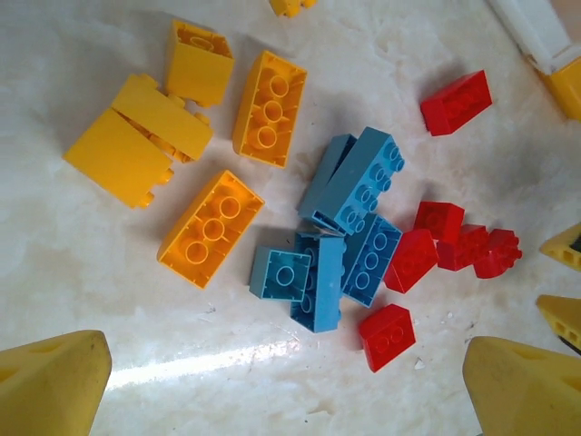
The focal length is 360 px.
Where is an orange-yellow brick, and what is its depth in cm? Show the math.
Position in the image: (211, 227)
Edge pixels: (177, 273), (242, 182)
Span in the image = sqrt((242 - 177)**2 + (273 - 182)**2) = 112 px
Real span ~ 6.3 cm
Depth = focal length * real span / span in the image = 360 * 6.3 / 112 = 20.2 cm
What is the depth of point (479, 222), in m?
0.36
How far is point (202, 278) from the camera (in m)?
0.20
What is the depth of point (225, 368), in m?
0.24
